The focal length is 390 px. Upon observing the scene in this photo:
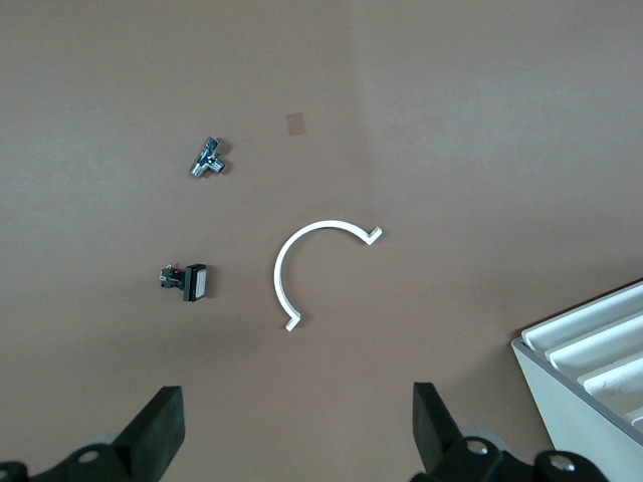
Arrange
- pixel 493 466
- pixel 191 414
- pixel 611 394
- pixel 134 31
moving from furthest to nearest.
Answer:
pixel 191 414, pixel 134 31, pixel 611 394, pixel 493 466

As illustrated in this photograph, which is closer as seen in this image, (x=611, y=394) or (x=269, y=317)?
(x=611, y=394)

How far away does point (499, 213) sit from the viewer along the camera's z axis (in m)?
0.565

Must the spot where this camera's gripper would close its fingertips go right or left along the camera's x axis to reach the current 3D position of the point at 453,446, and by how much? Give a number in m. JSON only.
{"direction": "right", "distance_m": 0.047}

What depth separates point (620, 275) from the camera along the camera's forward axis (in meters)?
0.578

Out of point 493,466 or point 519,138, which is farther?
point 519,138

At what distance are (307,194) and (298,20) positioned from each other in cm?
23.7

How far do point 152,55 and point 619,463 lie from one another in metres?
0.738

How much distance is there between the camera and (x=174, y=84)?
0.539 m

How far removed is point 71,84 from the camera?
1.764 feet

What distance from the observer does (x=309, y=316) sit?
0.583 meters

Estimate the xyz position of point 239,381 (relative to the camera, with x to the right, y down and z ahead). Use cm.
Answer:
(-13.0, 20.8, 59.4)

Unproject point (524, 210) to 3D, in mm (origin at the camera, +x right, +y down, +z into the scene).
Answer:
(292, -51, 565)

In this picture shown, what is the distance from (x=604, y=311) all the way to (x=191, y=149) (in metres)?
0.644

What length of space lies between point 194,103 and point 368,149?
252 millimetres

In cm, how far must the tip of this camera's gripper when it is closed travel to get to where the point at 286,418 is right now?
48.7

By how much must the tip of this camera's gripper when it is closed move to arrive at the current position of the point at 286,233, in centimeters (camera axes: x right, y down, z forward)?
(-4.4, -8.0, 40.2)

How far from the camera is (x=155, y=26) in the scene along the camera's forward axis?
52.9 centimetres

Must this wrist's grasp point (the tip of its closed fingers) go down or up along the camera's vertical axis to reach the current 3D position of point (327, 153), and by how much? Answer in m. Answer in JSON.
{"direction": "up", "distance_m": 0.193}

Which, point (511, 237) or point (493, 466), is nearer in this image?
point (493, 466)

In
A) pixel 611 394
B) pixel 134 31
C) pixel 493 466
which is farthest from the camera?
pixel 134 31

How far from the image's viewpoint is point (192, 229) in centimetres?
56.5

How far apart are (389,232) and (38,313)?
21.14 inches

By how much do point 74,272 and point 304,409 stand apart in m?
0.402

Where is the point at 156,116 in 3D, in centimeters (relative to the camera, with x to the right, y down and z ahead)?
(-23.7, -18.1, 54.4)

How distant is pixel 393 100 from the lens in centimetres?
54.4

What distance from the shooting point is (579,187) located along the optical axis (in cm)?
56.1
